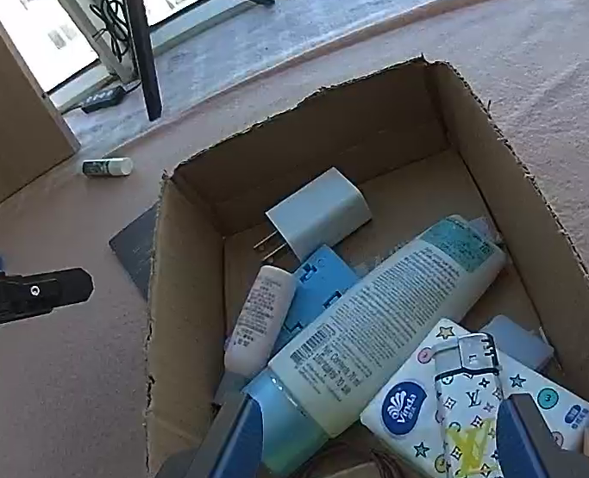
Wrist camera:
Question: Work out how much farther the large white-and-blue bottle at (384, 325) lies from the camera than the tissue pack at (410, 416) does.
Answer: ~1.4 inches.

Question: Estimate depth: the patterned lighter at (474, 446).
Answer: ~6.1 inches.

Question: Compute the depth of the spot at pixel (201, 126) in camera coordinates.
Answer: ~17.7 inches.

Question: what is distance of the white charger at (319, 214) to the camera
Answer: ~10.9 inches.

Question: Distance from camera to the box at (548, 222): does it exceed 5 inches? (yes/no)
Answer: Yes.

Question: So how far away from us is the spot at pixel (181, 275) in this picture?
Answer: ~10.7 inches.

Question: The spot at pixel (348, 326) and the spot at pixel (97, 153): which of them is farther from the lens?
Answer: The spot at pixel (97, 153).

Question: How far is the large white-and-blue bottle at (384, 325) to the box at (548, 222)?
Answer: ~3.2 inches.

